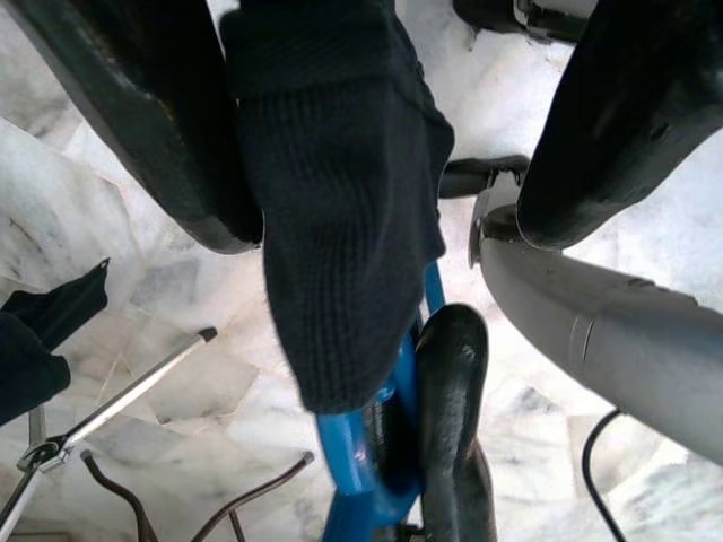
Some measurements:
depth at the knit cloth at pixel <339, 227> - 7 cm
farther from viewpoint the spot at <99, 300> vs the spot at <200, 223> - the spot at <99, 300>
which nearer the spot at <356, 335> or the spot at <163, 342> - the spot at <356, 335>
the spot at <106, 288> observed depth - 94 cm
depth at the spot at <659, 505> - 127 cm
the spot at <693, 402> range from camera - 23 cm
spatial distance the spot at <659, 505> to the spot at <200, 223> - 161 cm
